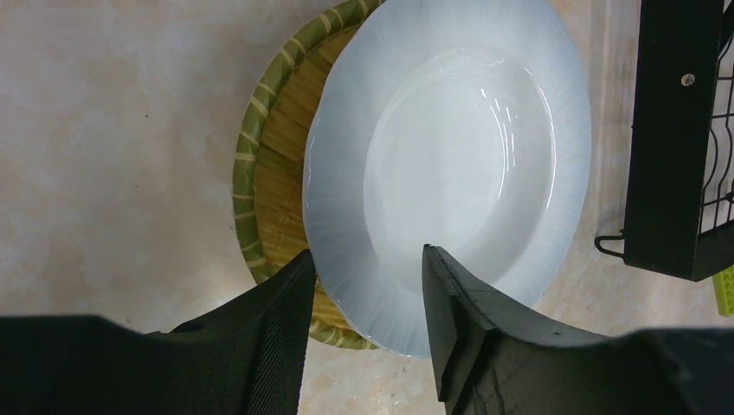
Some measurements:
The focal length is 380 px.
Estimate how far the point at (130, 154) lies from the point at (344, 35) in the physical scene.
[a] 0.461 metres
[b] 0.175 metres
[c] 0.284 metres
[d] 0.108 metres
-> [d]
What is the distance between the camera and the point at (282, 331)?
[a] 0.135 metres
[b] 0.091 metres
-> [b]
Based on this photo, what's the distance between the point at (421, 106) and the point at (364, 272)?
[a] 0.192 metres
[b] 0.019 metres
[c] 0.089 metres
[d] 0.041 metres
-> [c]
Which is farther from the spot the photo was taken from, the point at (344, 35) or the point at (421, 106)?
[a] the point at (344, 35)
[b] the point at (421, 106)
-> [b]
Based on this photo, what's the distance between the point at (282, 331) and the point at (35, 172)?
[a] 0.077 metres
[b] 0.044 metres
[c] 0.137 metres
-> [c]
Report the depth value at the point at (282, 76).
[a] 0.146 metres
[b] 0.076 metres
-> [a]
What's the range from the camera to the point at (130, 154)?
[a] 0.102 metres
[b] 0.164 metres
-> [b]
